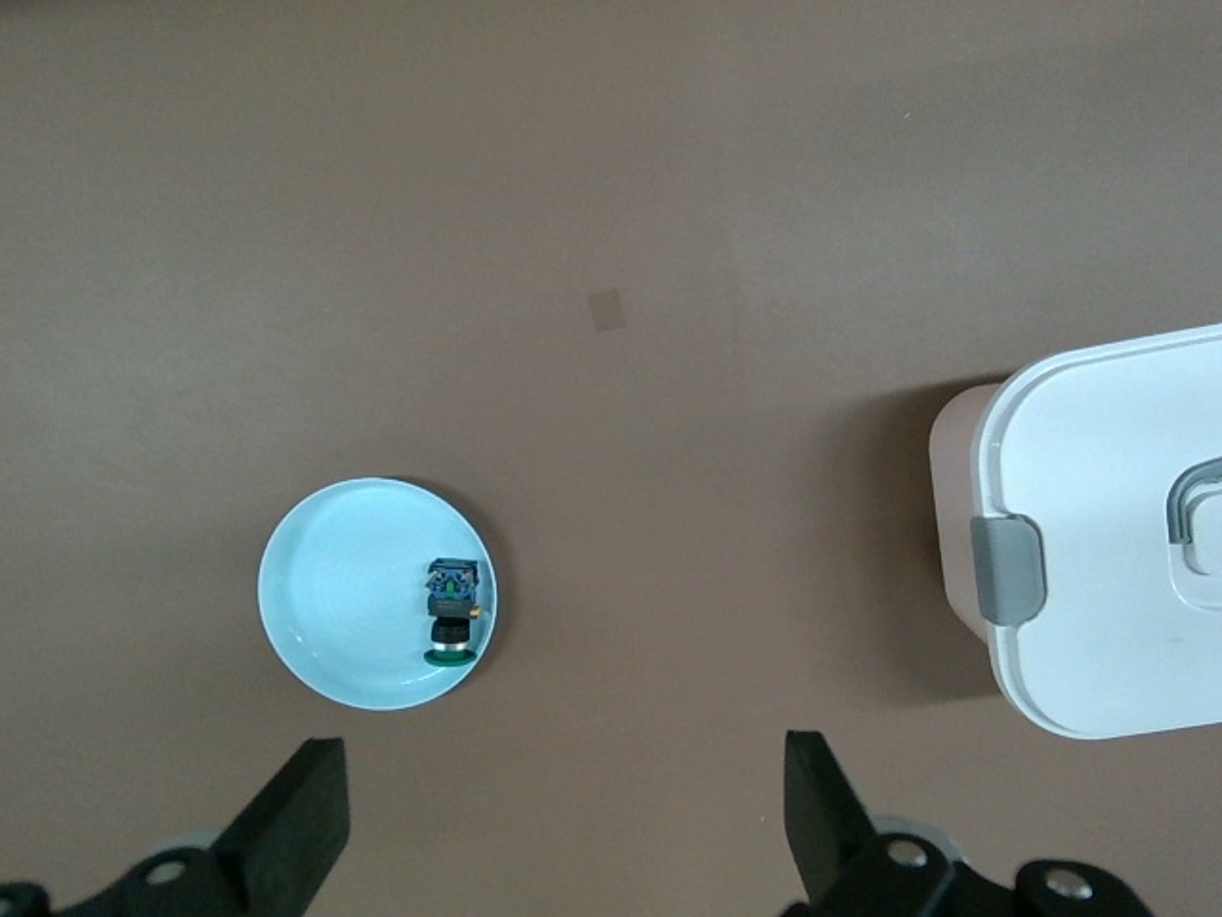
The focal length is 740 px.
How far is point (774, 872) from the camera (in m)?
0.613
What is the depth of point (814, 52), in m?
0.537
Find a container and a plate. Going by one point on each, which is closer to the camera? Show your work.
Container: pixel (1110, 553), depth ≈ 42.1 cm
Plate: pixel (335, 593), depth ≈ 58.4 cm
Comparison: 42.1 < 58.4
Answer: container
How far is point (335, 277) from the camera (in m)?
0.556
